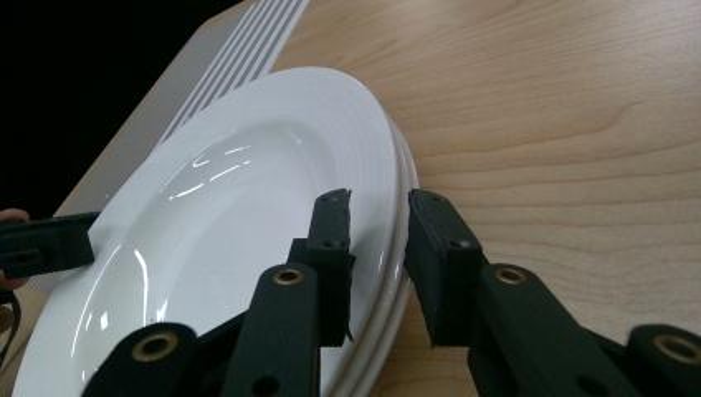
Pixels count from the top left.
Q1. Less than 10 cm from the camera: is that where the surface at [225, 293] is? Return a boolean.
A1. false

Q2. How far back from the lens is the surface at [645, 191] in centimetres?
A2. approx. 12.4 cm

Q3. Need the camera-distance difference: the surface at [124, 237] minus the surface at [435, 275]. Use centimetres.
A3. approx. 13.6 cm

